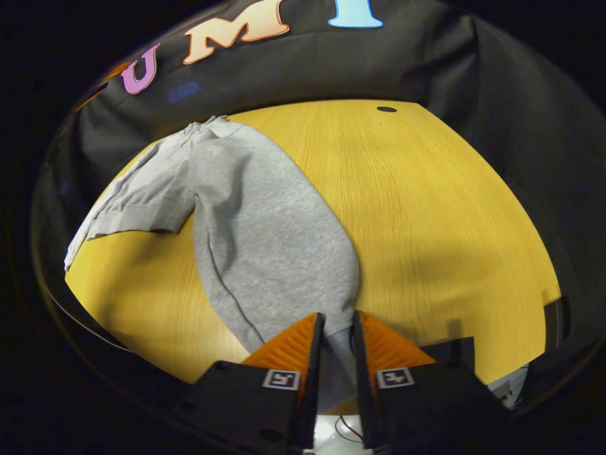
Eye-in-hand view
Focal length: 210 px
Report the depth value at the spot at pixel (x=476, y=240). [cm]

15.2 centimetres, roughly.

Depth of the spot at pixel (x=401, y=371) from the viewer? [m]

Roughly 0.056 metres from the viewpoint.

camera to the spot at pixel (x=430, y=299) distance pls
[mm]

Roughly 131 millimetres.

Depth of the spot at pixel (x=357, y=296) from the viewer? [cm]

Estimated at 15.0 centimetres.

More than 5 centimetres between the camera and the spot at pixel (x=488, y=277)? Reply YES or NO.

YES

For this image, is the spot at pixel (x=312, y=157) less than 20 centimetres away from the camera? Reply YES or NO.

NO

